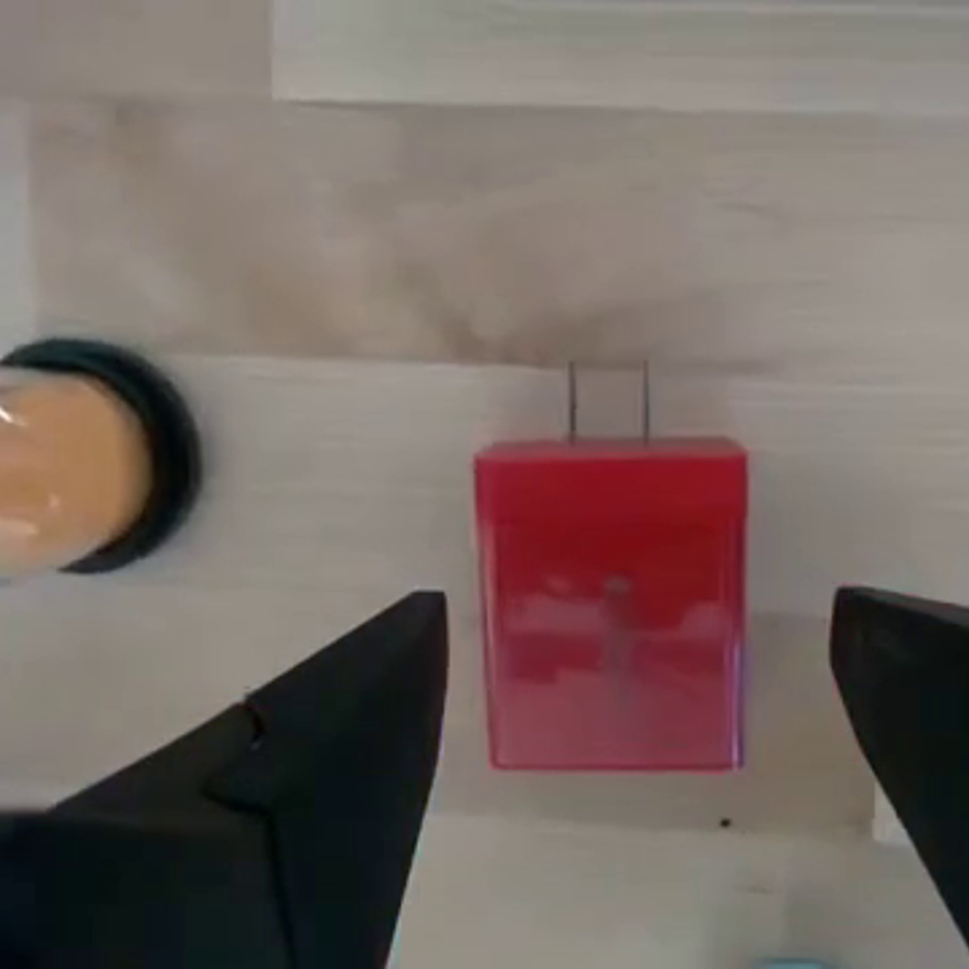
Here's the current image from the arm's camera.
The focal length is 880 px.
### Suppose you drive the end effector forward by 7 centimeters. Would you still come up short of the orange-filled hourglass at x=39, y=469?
No.

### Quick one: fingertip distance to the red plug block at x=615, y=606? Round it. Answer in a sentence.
From the end effector fingertips to the red plug block at x=615, y=606 it is 4 centimeters.

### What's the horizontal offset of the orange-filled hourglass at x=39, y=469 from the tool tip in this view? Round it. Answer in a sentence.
The arm's lateral step to align the jaws with the orange-filled hourglass at x=39, y=469 is 10 centimeters left.

